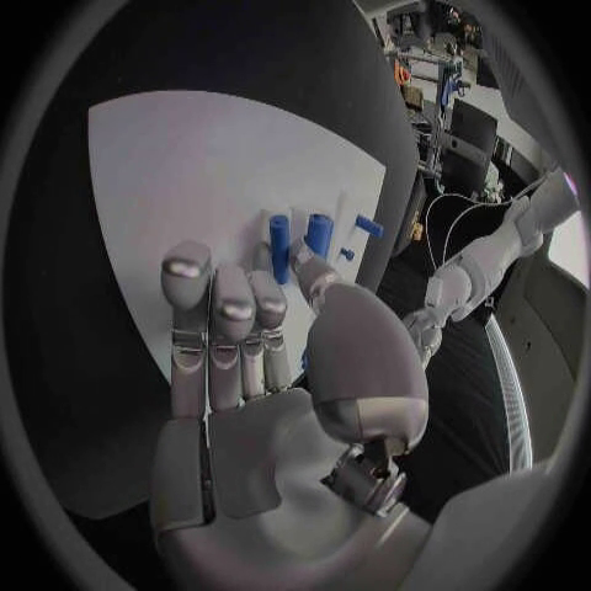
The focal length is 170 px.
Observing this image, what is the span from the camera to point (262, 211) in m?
0.124

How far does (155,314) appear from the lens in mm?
96

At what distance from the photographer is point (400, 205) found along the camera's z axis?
17.53 inches

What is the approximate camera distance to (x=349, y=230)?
0.235 meters

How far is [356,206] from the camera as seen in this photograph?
0.223 m

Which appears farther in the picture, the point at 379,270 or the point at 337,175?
the point at 379,270

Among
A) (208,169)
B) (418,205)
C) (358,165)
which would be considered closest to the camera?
(208,169)

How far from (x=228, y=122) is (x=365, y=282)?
46.9 centimetres

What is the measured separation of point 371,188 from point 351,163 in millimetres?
88

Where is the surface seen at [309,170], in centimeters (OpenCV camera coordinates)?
(1.7, -9.2, 13.6)

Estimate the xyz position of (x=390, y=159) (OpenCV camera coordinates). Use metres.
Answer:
(0.204, -0.221, 0.259)

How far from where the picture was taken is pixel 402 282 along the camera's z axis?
211.5cm

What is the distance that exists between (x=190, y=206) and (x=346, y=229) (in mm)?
205

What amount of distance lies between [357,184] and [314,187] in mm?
94

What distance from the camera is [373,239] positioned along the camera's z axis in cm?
36.4

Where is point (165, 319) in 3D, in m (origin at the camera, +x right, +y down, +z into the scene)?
(-0.094, 0.015, 0.103)

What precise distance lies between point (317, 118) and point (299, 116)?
0.075 feet

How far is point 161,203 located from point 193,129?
0.127ft

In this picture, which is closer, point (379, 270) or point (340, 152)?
point (340, 152)

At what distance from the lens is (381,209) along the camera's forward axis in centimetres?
32.0

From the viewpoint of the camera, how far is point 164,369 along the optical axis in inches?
4.63

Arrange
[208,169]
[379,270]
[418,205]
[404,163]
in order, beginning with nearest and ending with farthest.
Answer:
[208,169] → [404,163] → [379,270] → [418,205]

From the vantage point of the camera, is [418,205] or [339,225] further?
[418,205]
